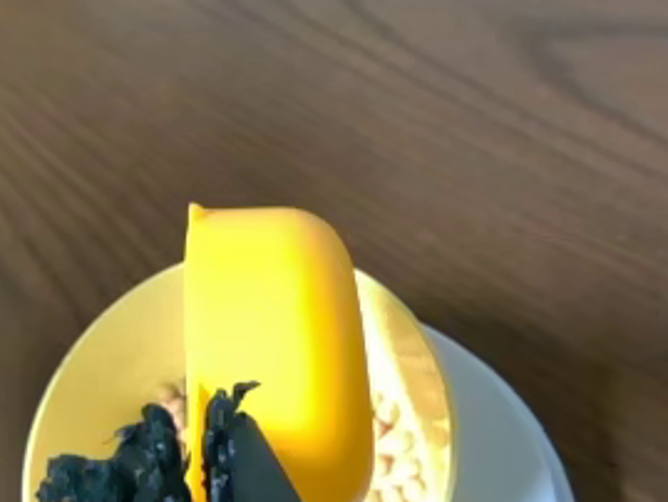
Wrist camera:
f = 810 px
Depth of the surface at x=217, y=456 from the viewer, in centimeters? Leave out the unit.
8.3
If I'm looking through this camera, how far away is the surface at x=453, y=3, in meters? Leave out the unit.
0.415
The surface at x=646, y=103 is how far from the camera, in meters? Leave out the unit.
0.353
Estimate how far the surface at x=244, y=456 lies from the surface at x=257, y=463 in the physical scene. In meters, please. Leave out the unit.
0.002
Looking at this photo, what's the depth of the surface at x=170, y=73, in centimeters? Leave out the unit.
43.4
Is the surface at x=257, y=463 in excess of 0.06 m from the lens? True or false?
true
